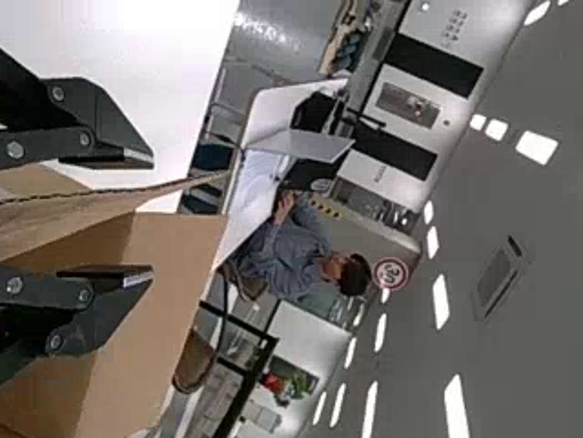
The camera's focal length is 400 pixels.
Estimate the distance between the camera and the point at (272,241).
A) 1.0 m
B) 1.8 m
B) 1.8 m
Find the distance between the point at (481,179) and the camera.
A) 6.1 m
B) 24.0 m
C) 9.6 m
D) 15.2 m
A) 6.1 m
the point at (474,406) vs the point at (414,185), which is further away
A) the point at (414,185)
B) the point at (474,406)
A) the point at (414,185)
How far off is the point at (507,260) from whoever took this picture?
A) 1.9 m
B) 4.0 m
B) 4.0 m
how far away is the point at (481,179) from the point at (414,185)
A) 3.4 m
B) 5.9 m
C) 10.3 m
A) 3.4 m
What is the distance between the camera and the point at (476,181)?
A) 13.9 m
B) 2.9 m
C) 6.4 m
C) 6.4 m
